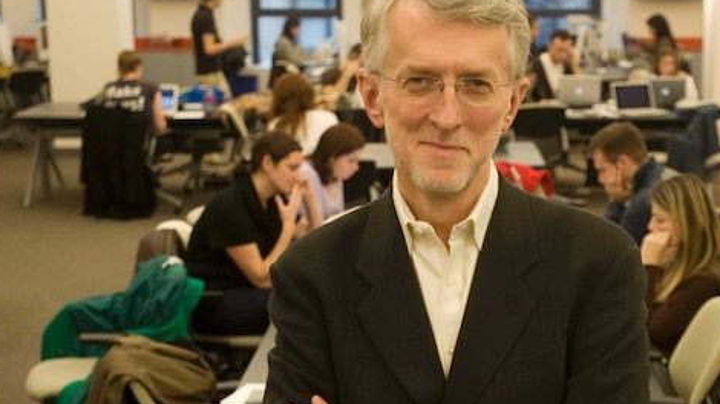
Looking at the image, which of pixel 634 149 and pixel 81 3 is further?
pixel 81 3

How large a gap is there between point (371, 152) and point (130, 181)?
2.79 meters

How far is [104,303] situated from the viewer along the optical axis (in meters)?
5.66

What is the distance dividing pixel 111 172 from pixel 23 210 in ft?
3.26

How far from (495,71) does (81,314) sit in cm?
409

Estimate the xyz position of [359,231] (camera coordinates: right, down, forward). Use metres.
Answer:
(0.00, 0.04, 1.91)

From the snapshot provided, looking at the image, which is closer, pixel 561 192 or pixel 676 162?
pixel 676 162

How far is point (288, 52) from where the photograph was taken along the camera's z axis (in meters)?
16.2

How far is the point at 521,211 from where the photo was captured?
1876mm

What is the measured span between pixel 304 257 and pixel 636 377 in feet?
1.45

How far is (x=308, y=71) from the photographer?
53.1ft

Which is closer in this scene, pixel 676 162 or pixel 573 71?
pixel 676 162

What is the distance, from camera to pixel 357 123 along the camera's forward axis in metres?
11.2

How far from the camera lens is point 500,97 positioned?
1.85 meters

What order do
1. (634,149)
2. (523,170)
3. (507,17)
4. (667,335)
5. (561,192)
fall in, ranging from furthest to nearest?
(561,192)
(523,170)
(634,149)
(667,335)
(507,17)

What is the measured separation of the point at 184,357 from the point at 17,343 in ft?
11.1

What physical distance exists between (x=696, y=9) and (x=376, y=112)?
58.9 ft

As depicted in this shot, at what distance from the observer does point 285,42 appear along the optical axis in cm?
1620

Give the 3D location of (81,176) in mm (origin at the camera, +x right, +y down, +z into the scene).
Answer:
(-2174, -195, 11946)

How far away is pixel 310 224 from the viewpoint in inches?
266

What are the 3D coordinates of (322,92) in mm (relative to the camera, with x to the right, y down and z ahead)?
(-284, -834, 11556)

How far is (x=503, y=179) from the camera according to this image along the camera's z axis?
6.49ft

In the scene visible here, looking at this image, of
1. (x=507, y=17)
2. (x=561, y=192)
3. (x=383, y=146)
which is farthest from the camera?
(x=561, y=192)
